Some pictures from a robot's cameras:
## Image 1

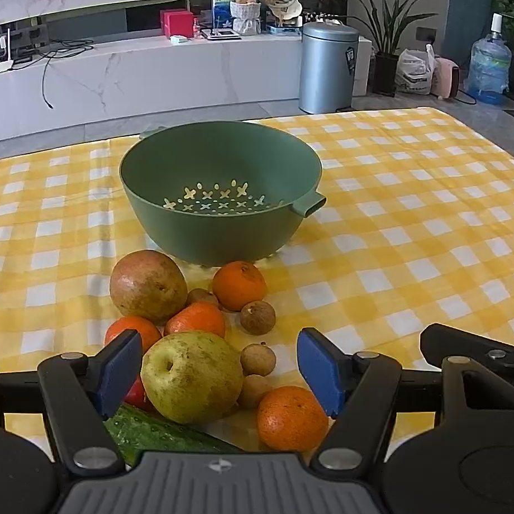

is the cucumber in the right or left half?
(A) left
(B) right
A
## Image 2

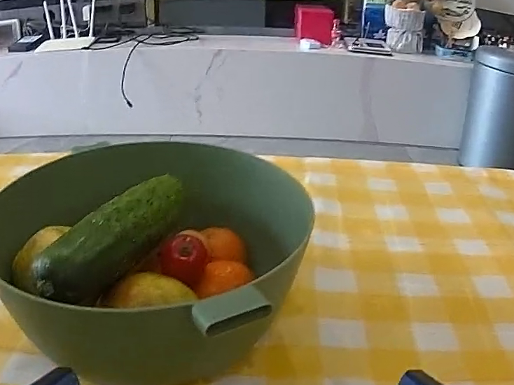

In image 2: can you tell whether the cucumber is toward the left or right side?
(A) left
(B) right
A
